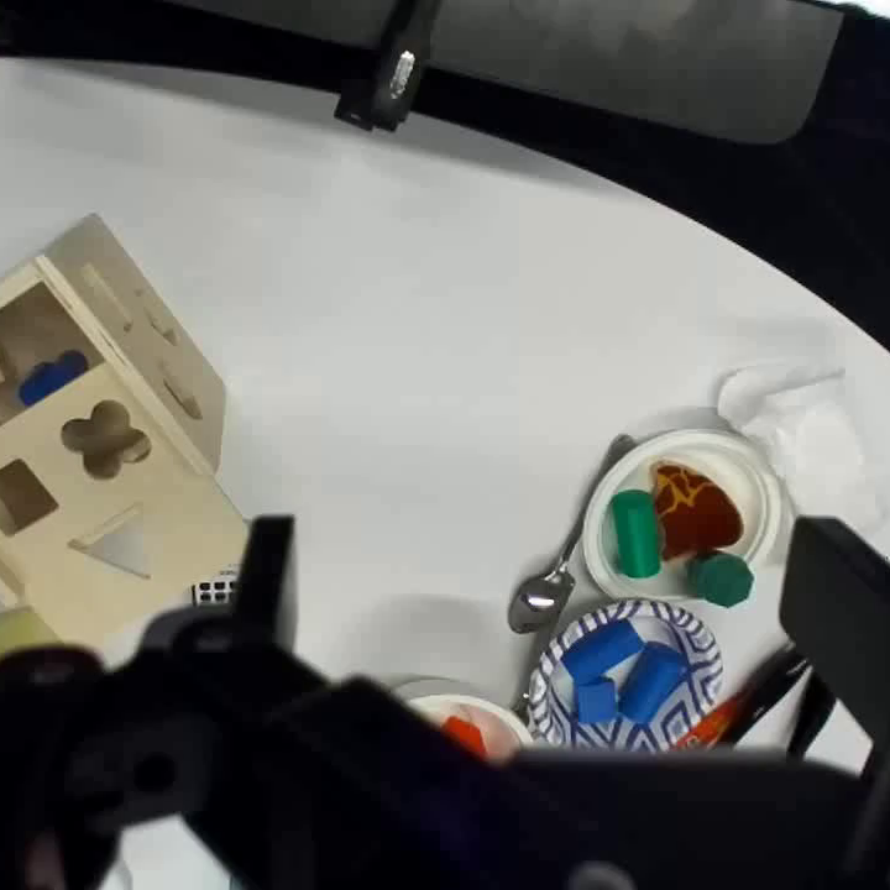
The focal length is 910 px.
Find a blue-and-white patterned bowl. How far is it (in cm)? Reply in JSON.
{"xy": [665, 626], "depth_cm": 70.5}
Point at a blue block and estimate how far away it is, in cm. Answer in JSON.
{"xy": [611, 644], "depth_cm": 69.5}
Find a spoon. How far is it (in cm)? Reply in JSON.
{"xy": [539, 597], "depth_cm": 69.5}
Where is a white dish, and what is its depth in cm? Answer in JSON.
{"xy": [715, 453], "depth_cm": 66.4}
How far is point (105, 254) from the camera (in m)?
0.533
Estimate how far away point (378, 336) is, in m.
0.609
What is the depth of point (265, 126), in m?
0.551
